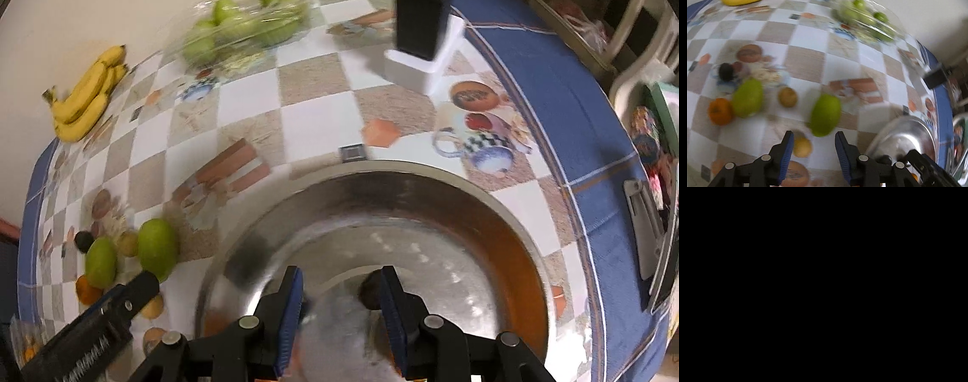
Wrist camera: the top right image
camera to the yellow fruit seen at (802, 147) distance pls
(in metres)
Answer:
From the lens, the yellow fruit seen at (802, 147) is about 0.138 metres away.
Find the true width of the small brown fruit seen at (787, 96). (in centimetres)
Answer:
The breadth of the small brown fruit seen at (787, 96) is about 2.6 centimetres.
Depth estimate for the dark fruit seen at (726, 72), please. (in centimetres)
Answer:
From where the picture was taken, the dark fruit seen at (726, 72) is about 14.8 centimetres away.
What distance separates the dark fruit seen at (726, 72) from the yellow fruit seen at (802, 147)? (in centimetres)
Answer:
Measured point to point, the dark fruit seen at (726, 72) and the yellow fruit seen at (802, 147) are 14.9 centimetres apart.
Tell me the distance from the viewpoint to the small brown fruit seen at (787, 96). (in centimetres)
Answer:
Seen from the camera, the small brown fruit seen at (787, 96) lies at a depth of 15.2 centimetres.
